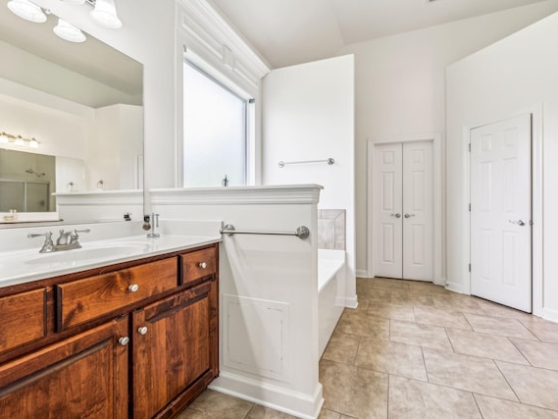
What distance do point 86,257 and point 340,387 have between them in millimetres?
1559

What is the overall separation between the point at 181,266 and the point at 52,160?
898mm

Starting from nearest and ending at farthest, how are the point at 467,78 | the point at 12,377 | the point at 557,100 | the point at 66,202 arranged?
the point at 12,377
the point at 66,202
the point at 557,100
the point at 467,78

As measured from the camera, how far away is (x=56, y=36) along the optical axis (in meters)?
1.44

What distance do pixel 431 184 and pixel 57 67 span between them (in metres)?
4.01

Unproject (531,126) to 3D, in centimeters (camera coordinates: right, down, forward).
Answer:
(252, -83, 261)

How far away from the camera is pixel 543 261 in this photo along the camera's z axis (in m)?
2.52

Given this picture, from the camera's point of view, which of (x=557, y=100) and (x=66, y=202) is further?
(x=557, y=100)

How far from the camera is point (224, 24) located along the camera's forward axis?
2.53 meters

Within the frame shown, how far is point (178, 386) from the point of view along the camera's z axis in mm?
1288

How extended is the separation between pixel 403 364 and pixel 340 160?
1.97 meters

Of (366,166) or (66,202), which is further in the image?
(366,166)

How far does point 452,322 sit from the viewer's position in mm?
2406

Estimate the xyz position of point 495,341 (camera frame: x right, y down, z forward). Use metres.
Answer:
(1.69, 1.03, 2.04)

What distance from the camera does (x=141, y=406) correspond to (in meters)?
1.11

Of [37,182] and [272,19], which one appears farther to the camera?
[272,19]

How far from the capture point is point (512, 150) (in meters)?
2.76

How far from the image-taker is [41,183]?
4.57 feet

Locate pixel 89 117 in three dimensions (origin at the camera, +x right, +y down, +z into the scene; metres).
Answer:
(-1.09, -0.53, 1.58)

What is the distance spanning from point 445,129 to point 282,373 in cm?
361

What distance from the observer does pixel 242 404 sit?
1477 millimetres

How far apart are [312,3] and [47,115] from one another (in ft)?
8.52

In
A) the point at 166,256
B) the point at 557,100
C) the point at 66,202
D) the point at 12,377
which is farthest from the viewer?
the point at 557,100
